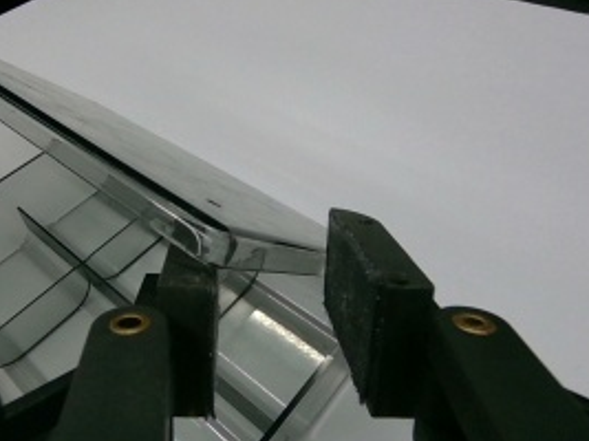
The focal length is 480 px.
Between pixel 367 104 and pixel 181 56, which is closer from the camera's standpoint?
pixel 367 104

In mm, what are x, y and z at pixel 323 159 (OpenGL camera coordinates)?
(16, 37, -296)

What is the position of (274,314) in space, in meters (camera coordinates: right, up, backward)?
(-0.010, -0.044, -0.225)

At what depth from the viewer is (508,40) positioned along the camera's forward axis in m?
0.380

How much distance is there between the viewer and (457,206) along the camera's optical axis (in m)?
0.270

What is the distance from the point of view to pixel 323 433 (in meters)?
0.191

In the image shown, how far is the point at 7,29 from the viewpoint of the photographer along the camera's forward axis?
427 mm

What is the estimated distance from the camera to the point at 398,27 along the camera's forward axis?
0.398m

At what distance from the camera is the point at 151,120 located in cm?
32.7

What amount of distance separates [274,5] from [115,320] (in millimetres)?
426

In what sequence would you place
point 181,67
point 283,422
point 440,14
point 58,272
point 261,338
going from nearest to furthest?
point 283,422 < point 261,338 < point 58,272 < point 181,67 < point 440,14

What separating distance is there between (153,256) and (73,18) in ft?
1.045

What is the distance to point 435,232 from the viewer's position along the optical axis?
10.17 inches

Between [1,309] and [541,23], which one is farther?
[541,23]

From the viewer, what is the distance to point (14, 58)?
0.390 meters

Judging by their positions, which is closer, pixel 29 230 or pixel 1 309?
pixel 1 309

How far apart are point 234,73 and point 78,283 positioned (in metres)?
0.210

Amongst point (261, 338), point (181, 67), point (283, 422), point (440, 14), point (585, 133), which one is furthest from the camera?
point (440, 14)

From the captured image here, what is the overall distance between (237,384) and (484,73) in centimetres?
27.6

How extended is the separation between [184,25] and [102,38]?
7.4 centimetres

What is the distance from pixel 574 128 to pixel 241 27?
0.851ft

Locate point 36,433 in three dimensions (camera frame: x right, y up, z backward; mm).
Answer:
(-32, -27, -57)

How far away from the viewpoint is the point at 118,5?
0.451 meters
